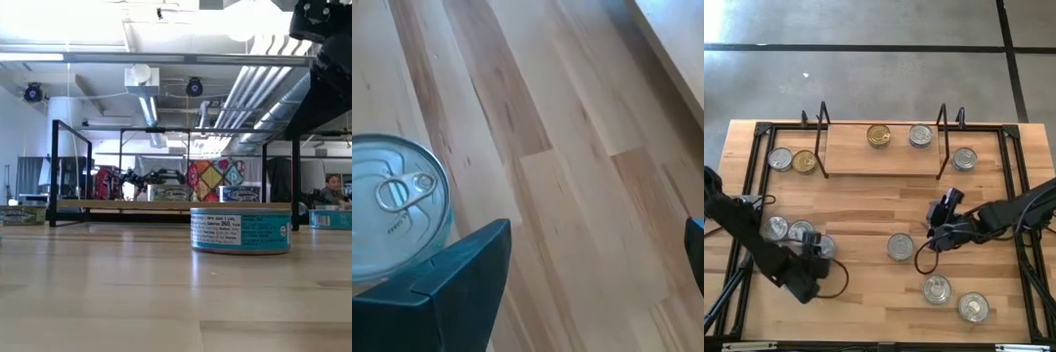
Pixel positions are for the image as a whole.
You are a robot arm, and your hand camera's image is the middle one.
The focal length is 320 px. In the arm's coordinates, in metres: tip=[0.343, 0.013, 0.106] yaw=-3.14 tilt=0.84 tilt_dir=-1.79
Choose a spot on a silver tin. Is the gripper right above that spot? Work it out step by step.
Silver tin: pixel (360, 204)
Going straight down, the gripper lands at: (546, 279)
Offset right in the picture: about -0.111 m
Offset up in the picture: about 0.030 m
Picture right, in the arm's axes = (cos(yaw), sin(yaw)) = (cos(-3.14), sin(-3.14)) = (-1.000, -0.002)
Picture up, in the arm's axes = (-sin(yaw), cos(yaw)) = (0.002, -1.000)
Move = offset right * picture right + offset up * picture up = -0.111 * (-1.000, -0.002) + 0.030 * (0.002, -1.000) = (0.111, -0.030) m
New position = tip + move = (0.343, 0.013) + (0.111, -0.030) = (0.454, -0.017) m
Length of the move = sqrt(0.111^2 + (-0.030)^2) = 0.115 m
Lined up (within 0.02 m)? 0.115 >= 0.02, so no
